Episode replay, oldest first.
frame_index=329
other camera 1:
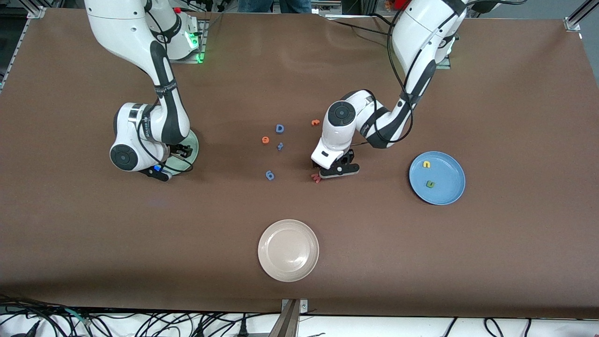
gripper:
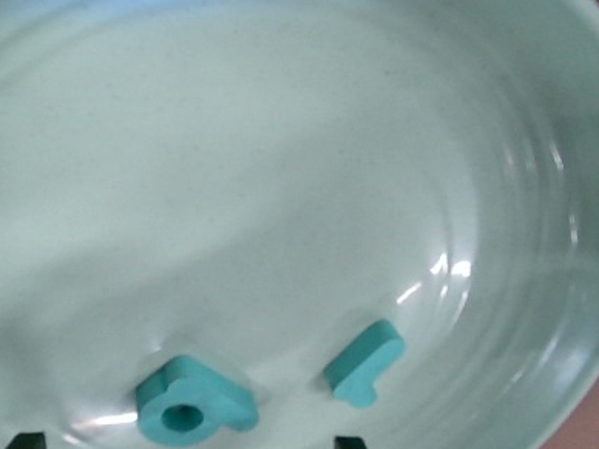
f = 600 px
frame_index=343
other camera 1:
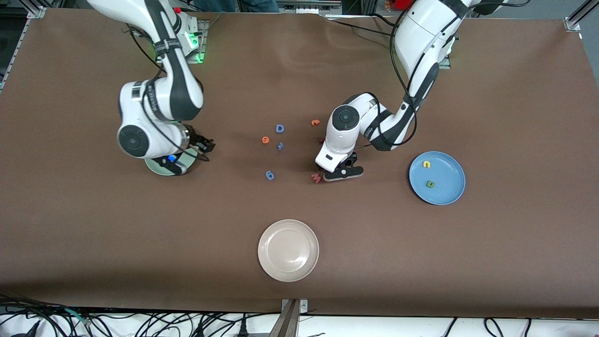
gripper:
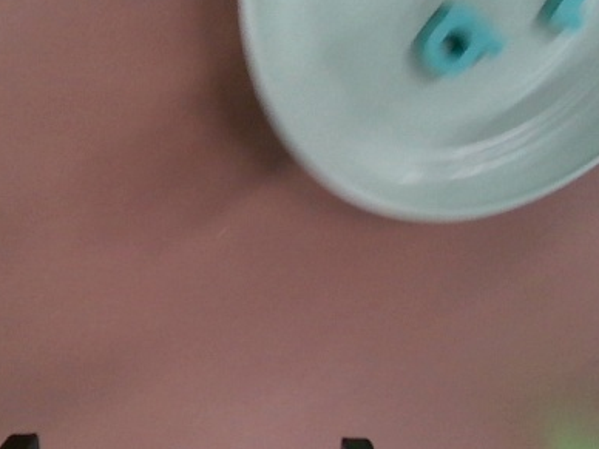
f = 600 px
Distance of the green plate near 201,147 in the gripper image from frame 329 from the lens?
The green plate near 201,147 in the gripper image from frame 329 is at a depth of 13 cm.
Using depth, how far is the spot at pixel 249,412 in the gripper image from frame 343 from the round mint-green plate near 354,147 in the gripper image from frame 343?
The real-world distance between the spot at pixel 249,412 in the gripper image from frame 343 and the round mint-green plate near 354,147 in the gripper image from frame 343 is approximately 17 cm.
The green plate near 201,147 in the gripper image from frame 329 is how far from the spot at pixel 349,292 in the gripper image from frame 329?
A straight line from the spot at pixel 349,292 in the gripper image from frame 329 to the green plate near 201,147 in the gripper image from frame 329 would be 6 cm long.
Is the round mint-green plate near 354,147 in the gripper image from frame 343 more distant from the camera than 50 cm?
No.
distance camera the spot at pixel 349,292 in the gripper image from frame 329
The distance from the camera to the spot at pixel 349,292 in the gripper image from frame 329 comes out to 16 cm.
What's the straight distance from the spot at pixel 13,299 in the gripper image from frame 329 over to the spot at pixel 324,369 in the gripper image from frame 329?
Measured in 3D, the distance from the spot at pixel 13,299 in the gripper image from frame 329 to the spot at pixel 324,369 in the gripper image from frame 329 is 9 cm.
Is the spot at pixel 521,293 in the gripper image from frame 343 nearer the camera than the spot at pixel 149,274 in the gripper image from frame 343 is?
No.
